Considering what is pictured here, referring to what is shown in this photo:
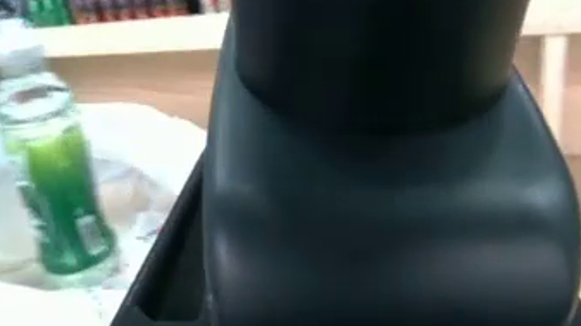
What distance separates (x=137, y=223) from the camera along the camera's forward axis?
565 mm

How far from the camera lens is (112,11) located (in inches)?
93.14

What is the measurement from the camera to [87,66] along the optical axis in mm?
789

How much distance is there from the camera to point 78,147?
43.6 centimetres

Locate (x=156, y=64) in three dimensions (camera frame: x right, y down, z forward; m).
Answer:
(-0.178, -0.129, 0.746)

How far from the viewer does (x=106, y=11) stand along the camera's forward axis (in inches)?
93.70

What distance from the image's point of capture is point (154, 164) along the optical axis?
1.874 feet

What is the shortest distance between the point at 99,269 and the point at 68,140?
0.372 ft

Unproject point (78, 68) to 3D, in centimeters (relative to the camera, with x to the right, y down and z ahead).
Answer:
(-30.0, -13.3, 79.7)

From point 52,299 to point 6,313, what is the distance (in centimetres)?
3.7

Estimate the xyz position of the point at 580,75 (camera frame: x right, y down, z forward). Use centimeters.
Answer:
(28.4, -8.6, 55.1)

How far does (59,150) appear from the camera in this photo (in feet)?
1.37

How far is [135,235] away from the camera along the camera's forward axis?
552mm

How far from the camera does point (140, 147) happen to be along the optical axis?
58.1 centimetres
